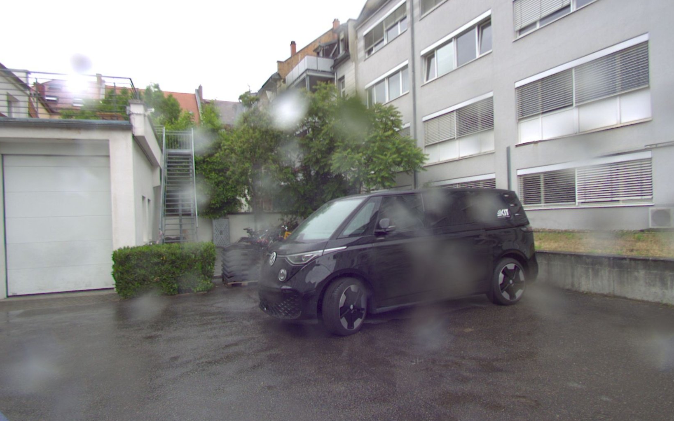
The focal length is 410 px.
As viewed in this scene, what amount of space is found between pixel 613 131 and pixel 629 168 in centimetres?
112

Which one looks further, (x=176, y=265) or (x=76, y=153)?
(x=76, y=153)

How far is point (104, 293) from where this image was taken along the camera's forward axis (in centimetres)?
988

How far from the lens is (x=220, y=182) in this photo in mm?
21247

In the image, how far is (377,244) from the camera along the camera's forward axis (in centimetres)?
553

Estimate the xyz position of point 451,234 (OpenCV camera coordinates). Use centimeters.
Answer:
(168, 34, 608)

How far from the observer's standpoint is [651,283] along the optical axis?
6.38m

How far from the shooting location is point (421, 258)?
5.75 meters

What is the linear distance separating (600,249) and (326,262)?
5312mm

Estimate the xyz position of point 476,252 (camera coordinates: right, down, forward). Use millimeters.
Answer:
(2105, 615, 6278)

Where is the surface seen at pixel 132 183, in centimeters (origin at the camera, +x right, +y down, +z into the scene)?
(-499, -65, 989)

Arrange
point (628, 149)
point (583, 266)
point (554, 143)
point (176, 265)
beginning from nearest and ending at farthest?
point (583, 266) → point (176, 265) → point (628, 149) → point (554, 143)

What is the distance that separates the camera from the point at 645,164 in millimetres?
11466

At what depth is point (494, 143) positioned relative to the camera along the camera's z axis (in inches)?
639

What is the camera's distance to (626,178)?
11914 mm

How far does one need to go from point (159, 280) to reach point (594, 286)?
8.03m

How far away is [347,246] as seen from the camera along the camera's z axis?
17.4 feet

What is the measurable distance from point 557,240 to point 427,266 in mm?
5909

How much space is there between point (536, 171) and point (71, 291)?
47.8 ft

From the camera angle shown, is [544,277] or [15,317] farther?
[15,317]

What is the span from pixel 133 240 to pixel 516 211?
851 cm

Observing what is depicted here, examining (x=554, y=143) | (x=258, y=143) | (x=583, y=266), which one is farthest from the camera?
(x=258, y=143)

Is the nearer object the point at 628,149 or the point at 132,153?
the point at 132,153
